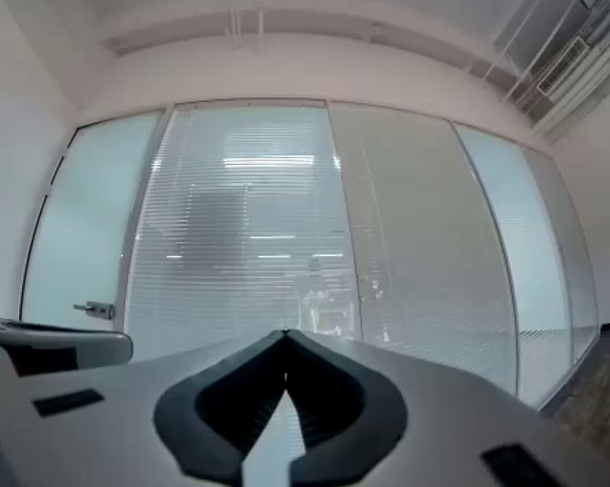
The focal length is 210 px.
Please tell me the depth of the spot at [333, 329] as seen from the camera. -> I'd say 91.0 cm.
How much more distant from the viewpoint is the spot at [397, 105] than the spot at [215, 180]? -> Close to 38.8 cm.
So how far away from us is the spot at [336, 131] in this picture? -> 124.6 cm or so.
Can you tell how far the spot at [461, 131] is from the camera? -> It's about 148.5 cm away.
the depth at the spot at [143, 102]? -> Its depth is about 109.7 cm.
